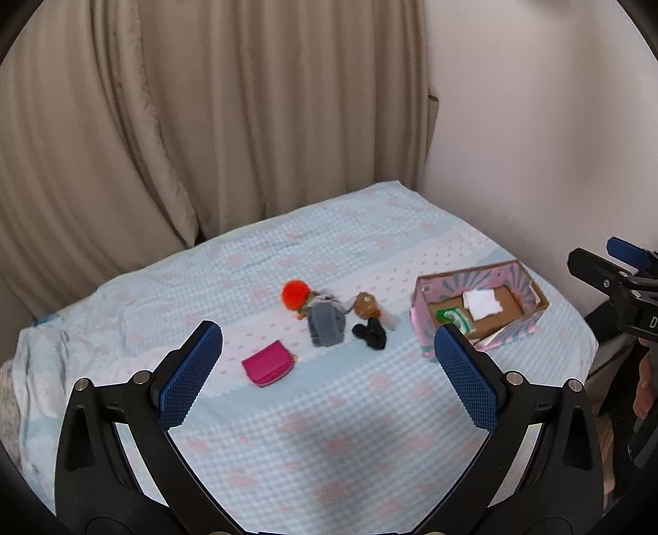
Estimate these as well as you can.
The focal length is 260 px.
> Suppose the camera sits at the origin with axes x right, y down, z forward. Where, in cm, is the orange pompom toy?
(-7.9, 8.9, 60.3)
